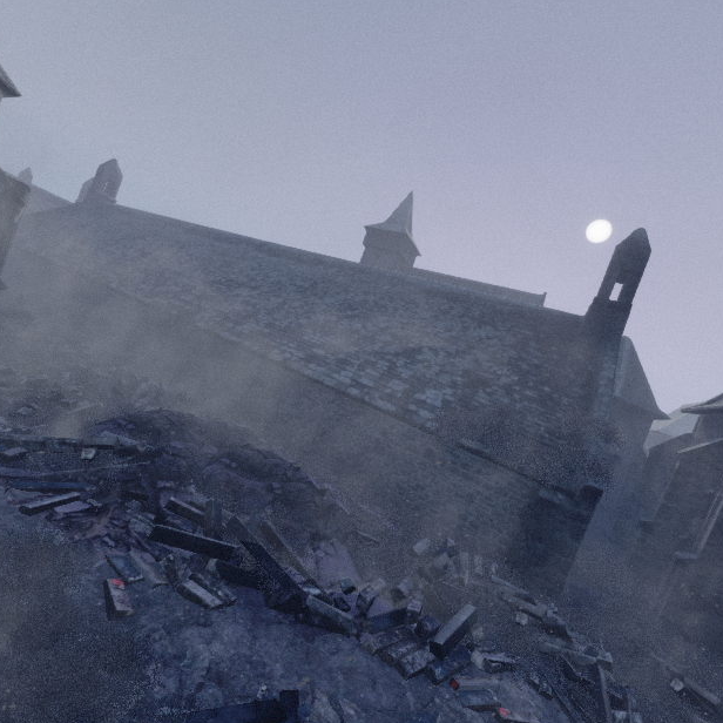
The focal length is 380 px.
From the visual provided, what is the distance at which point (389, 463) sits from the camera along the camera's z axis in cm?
1216

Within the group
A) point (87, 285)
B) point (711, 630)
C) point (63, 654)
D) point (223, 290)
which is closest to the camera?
point (63, 654)

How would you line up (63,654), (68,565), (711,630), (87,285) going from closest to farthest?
(63,654)
(68,565)
(711,630)
(87,285)

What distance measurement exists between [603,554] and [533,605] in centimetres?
888

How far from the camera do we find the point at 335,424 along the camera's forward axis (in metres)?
13.2

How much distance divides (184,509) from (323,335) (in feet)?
32.7

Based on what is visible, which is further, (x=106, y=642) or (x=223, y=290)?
(x=223, y=290)

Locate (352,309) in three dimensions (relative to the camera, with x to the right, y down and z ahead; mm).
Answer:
(-402, -2427, 17397)

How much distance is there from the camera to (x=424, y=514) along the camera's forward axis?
37.5 ft

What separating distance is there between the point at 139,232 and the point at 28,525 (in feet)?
89.8

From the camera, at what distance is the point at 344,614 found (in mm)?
6037

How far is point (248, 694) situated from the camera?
4459 mm

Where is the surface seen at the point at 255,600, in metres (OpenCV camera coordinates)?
(-1.70, 3.82, 6.01)

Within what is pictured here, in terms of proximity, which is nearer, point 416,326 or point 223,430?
point 223,430

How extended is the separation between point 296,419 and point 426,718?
10.0m

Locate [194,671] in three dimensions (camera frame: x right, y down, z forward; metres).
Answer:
(-1.98, 3.67, 4.45)

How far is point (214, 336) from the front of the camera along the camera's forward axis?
53.6 ft

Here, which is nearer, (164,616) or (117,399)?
(164,616)

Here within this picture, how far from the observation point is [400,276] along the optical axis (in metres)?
20.1

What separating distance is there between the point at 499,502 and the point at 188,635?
27.5ft

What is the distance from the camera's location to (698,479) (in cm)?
1345

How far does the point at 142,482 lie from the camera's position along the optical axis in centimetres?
712

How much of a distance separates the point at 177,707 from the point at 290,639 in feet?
6.52
